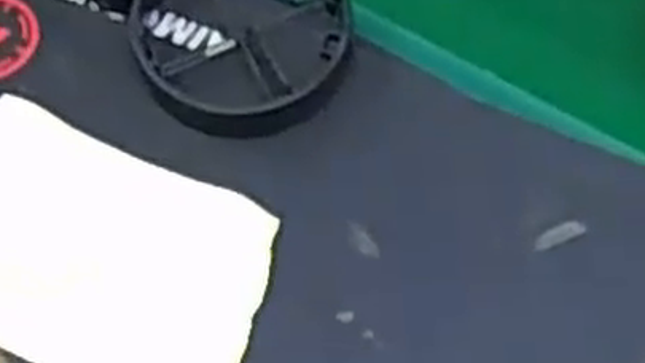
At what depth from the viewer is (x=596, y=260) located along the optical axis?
0.55 metres

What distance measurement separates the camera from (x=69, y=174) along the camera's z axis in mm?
566

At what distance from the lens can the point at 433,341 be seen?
533 millimetres

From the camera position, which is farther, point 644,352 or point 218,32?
point 218,32

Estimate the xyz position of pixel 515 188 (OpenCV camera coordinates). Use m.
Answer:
(0.088, 0.003, 0.568)

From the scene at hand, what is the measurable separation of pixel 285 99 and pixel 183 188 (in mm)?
61

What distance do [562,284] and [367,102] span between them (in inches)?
4.91

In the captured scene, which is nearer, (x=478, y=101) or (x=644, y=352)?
(x=644, y=352)

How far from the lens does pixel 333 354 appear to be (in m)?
0.53

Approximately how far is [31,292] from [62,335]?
2.6cm

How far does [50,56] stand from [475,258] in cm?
22.8

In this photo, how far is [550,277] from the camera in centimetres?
55.1

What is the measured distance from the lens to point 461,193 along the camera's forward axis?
568 mm

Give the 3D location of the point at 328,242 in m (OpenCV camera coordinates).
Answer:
(0.003, 0.027, 0.555)

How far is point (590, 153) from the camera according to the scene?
0.58m

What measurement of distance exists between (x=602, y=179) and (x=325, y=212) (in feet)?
0.42

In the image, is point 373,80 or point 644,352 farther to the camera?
point 373,80

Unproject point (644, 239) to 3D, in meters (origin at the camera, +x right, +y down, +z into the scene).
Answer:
(0.144, 0.026, 0.558)

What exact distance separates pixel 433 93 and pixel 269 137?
0.272 ft

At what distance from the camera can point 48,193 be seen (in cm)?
56.2

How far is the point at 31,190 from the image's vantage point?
56.4 centimetres
